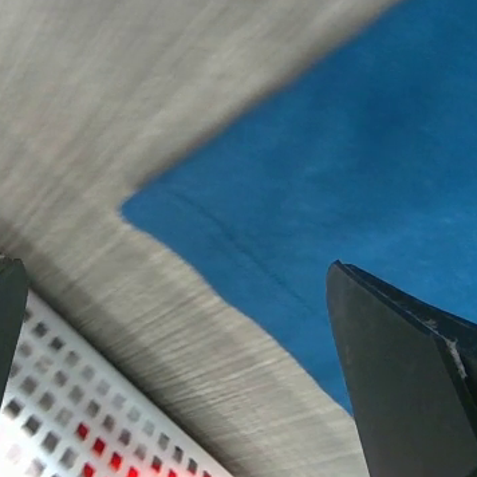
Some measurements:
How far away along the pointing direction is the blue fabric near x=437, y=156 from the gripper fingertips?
In the pointing direction, the distance still to close between the jaws and the blue fabric near x=437, y=156 is 25 mm.
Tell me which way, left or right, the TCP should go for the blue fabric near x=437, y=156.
The blue fabric near x=437, y=156 is positioned to the gripper's right.
